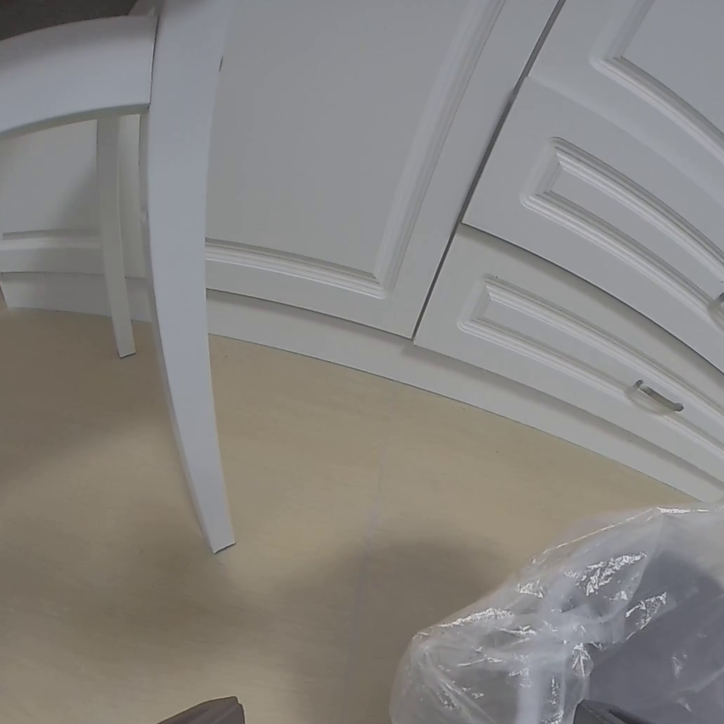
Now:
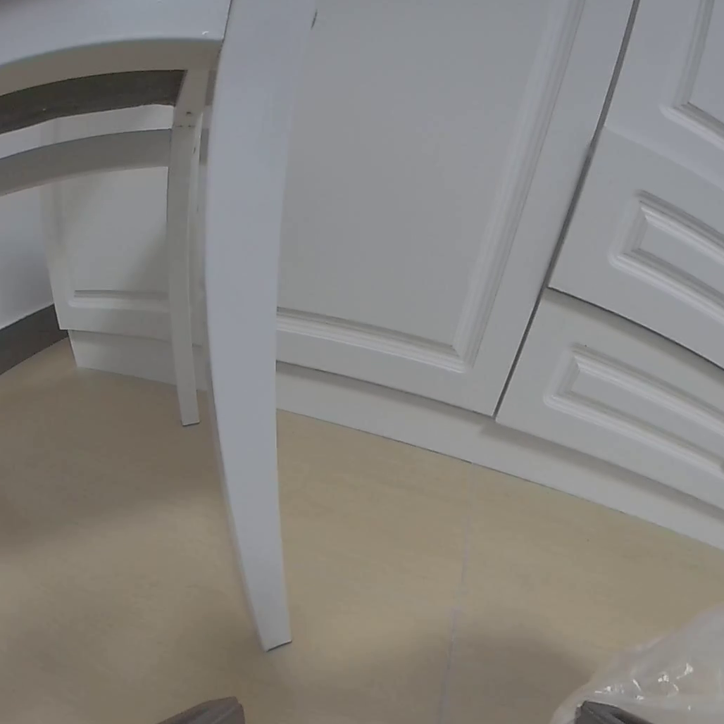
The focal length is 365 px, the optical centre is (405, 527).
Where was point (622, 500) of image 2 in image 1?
[533, 417]
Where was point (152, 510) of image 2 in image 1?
[101, 442]
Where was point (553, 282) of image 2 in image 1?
[467, 219]
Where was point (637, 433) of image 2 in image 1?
[545, 358]
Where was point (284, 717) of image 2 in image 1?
[233, 604]
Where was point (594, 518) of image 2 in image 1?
[505, 433]
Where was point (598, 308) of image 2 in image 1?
[509, 244]
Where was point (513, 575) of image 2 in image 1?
[425, 482]
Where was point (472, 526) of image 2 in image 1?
[390, 439]
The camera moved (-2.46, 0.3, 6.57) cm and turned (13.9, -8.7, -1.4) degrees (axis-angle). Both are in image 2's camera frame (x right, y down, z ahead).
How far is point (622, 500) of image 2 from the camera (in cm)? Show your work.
In image 1: (533, 417)
Lens distortion: too large to triangulate
Depth ≈ 51.5 cm
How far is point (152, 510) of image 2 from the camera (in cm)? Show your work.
In image 1: (101, 442)
Lens distortion: too large to triangulate
Depth ≈ 36.1 cm
